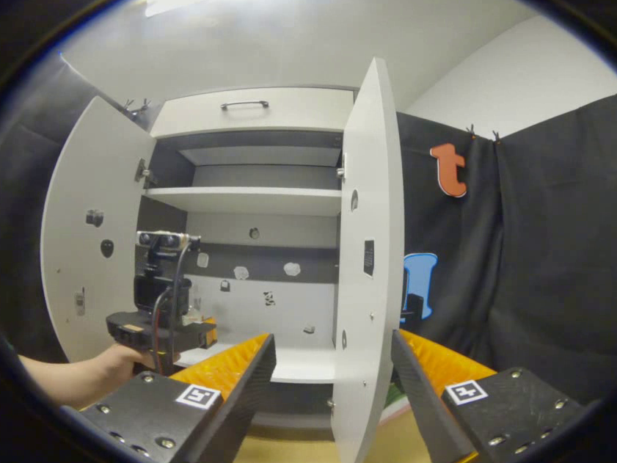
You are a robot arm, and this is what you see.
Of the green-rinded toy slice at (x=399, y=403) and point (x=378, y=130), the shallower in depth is point (x=378, y=130).
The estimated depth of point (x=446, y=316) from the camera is 29.6 inches.
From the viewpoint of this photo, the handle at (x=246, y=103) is 17.7 inches away.
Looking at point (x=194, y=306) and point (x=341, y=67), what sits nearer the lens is point (x=194, y=306).
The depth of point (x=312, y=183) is 28.1 inches.
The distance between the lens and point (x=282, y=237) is 27.0 inches.
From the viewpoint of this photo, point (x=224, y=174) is 28.0 inches away.
